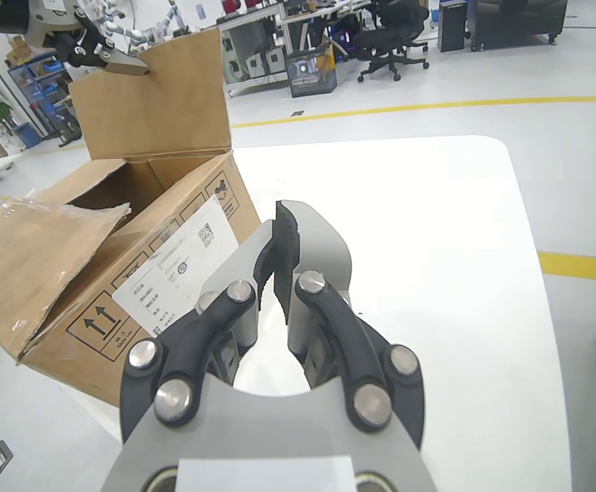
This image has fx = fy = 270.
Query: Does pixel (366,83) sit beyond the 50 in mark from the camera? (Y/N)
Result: Y.
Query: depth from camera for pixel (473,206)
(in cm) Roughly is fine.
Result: Approximately 36 cm.
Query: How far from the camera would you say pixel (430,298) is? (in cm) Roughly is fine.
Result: Approximately 29 cm.
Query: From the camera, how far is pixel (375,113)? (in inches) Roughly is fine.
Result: Approximately 80 in.
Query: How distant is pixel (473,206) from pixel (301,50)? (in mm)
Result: Approximately 2895 mm.
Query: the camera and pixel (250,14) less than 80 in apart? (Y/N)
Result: N.
